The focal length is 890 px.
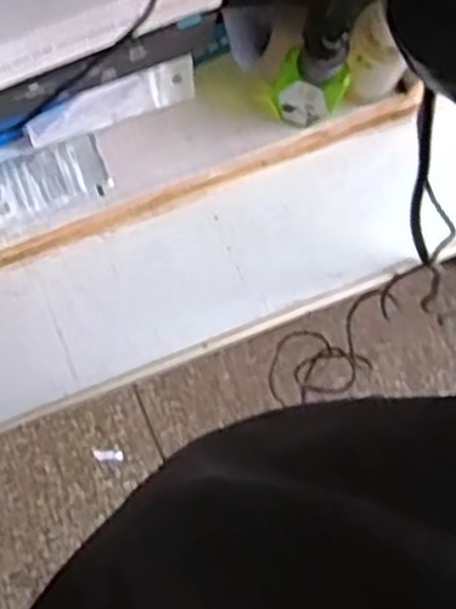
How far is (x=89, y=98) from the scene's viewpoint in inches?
24.85

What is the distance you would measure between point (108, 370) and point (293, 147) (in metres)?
0.22

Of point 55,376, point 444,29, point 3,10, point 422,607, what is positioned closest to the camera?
point 422,607

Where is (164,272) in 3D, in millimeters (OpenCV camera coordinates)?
(-48, -24, 664)

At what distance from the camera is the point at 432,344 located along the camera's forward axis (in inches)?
56.50

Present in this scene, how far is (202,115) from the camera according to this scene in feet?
2.24

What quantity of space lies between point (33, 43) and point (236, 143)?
20.2 centimetres

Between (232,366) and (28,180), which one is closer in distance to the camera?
(28,180)

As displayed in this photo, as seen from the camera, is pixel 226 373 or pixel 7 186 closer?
pixel 7 186

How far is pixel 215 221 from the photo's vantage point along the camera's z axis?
2.220ft

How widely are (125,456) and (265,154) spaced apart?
0.77 meters

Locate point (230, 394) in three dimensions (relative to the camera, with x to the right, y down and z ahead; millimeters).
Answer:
(3, 140, 1388)

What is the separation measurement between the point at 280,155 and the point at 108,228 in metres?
0.14

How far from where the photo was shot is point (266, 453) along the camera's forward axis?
0.29 m

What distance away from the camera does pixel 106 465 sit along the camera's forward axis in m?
1.34

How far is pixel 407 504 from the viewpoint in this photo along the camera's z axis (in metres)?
0.24

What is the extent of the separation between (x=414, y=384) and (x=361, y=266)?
79.7 centimetres

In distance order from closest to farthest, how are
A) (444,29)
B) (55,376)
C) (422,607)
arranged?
(422,607)
(444,29)
(55,376)

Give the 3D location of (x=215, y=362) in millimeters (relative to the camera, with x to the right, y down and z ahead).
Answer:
(-19, 90, 1388)

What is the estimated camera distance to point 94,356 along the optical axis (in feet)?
2.11

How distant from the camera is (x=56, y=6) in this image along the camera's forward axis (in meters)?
0.52

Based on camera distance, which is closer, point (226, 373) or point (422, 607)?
point (422, 607)

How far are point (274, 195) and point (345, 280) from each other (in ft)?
0.28
